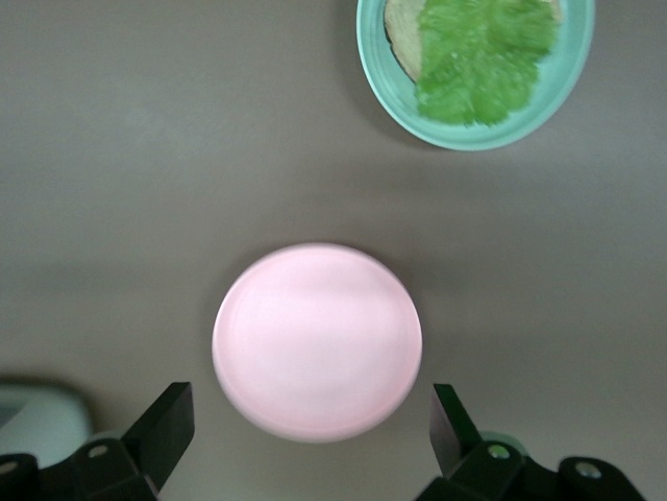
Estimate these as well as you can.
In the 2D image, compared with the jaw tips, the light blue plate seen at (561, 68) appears higher.
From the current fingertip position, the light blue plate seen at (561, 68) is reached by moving 8.2 inches right, 8.2 inches up and 8.2 inches forward.
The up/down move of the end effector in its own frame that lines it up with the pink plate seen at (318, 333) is 1.5 inches down.
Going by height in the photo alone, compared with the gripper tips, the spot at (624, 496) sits lower.
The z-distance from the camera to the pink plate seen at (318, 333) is 15.9 inches.
